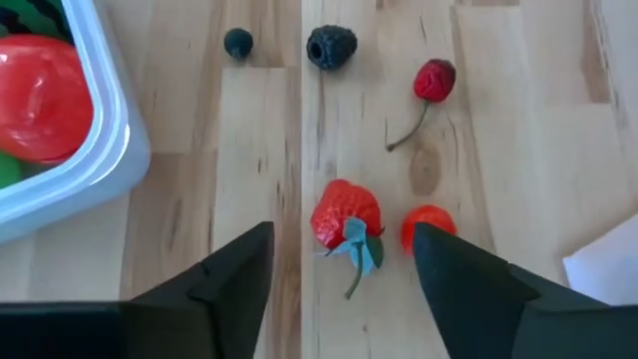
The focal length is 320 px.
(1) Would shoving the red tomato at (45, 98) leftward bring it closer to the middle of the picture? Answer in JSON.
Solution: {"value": "no"}
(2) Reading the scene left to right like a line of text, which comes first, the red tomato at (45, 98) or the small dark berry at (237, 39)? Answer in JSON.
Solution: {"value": "the red tomato"}
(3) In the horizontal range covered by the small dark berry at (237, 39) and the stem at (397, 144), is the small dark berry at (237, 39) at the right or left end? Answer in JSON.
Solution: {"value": "left"}
